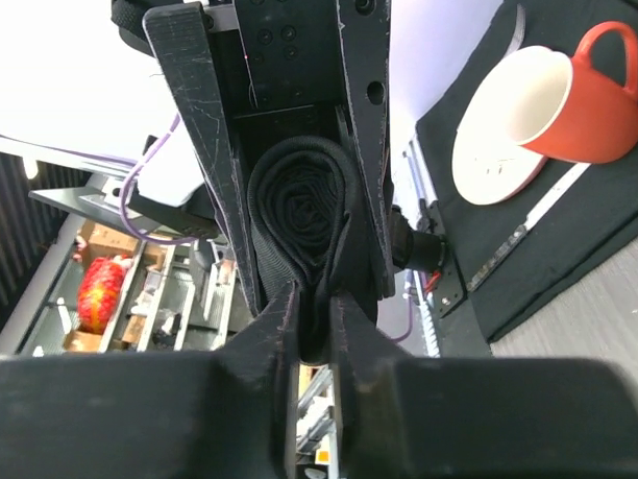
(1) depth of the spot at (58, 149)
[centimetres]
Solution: 96.7 centimetres from the camera.
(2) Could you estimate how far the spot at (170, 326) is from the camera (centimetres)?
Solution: 414.4 centimetres, roughly.
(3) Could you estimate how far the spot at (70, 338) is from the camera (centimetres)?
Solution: Somewhere near 391.1 centimetres.
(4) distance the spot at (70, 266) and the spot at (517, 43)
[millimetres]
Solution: I'd say 4886 millimetres.
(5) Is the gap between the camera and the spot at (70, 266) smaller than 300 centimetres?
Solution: No
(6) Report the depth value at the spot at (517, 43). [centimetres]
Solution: Its depth is about 55.7 centimetres.
